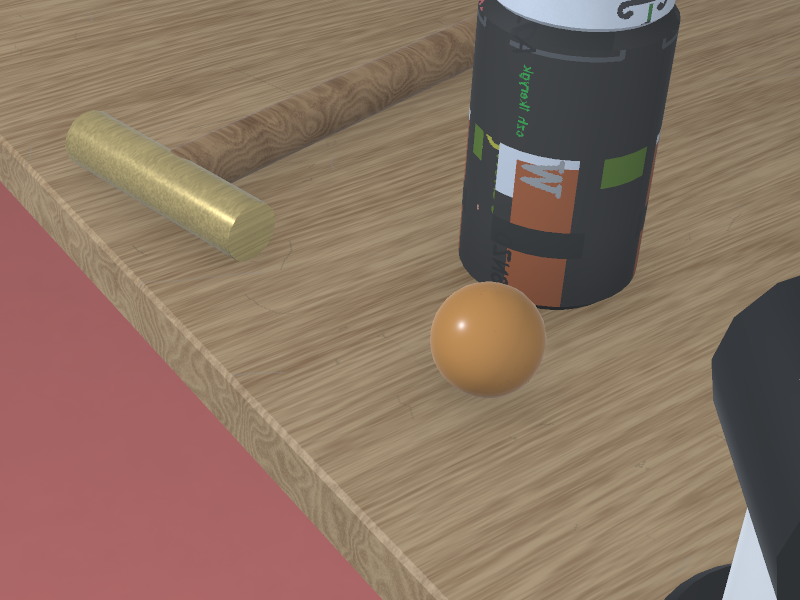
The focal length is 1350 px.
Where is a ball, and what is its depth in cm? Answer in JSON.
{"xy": [488, 339], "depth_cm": 47.5}
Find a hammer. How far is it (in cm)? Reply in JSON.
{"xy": [258, 142], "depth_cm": 60.9}
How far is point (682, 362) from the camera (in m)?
0.53
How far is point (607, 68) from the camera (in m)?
0.48
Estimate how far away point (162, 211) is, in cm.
57.9
